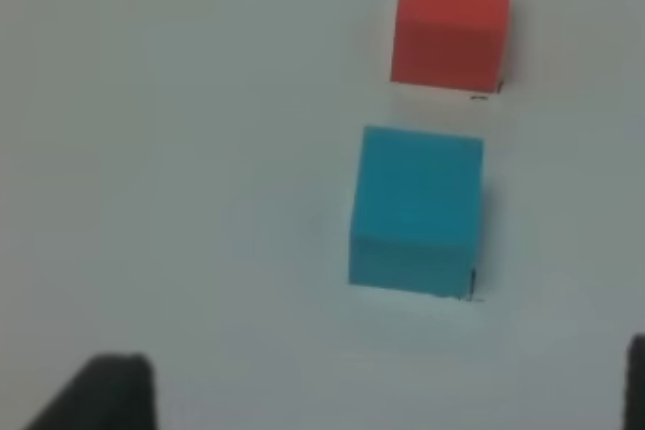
If the image were displayed upside down on a monitor, which of the red block seen at (453, 0) or the blue block seen at (416, 218) would a viewer see further down the screen?
A. the red block
B. the blue block
A.

Scanning this image left to right, as in English, would you reach the red block seen at (453, 0) before or after the centre?
A. before
B. after
B.

